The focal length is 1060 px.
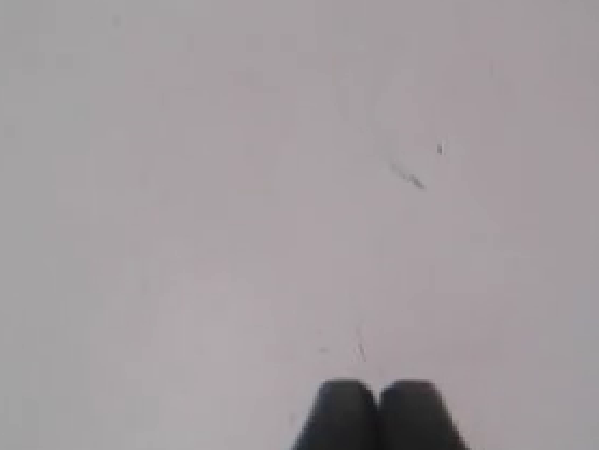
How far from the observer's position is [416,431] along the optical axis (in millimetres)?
103

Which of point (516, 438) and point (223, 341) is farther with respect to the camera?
point (223, 341)

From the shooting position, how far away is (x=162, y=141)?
44.3cm

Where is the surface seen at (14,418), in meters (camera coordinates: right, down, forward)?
(-0.111, 0.076, 0.429)

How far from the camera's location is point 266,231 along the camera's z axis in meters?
0.424

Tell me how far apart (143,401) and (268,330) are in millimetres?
55

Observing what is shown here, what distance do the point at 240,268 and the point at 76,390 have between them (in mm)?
80

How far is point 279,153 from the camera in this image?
43.0 centimetres

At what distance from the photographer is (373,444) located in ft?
0.330

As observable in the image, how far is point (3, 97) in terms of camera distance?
0.465m

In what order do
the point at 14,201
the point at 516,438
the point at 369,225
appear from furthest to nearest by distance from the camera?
the point at 14,201 → the point at 369,225 → the point at 516,438

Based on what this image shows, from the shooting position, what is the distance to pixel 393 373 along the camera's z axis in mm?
399

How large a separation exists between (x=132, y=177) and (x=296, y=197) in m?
0.071

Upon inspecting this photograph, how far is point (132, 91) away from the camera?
1.482ft

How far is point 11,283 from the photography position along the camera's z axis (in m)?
0.443

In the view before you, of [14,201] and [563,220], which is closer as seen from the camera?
[563,220]

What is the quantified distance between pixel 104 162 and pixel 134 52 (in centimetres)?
5.0

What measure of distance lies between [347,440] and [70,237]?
13.99 inches

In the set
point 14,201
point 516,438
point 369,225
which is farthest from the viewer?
point 14,201

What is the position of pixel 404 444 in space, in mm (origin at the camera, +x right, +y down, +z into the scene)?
(10, 21, 100)

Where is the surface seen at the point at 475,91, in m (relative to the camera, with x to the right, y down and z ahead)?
(0.070, -0.053, 0.417)

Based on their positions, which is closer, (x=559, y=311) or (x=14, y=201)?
(x=559, y=311)

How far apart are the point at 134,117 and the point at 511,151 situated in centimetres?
15.8
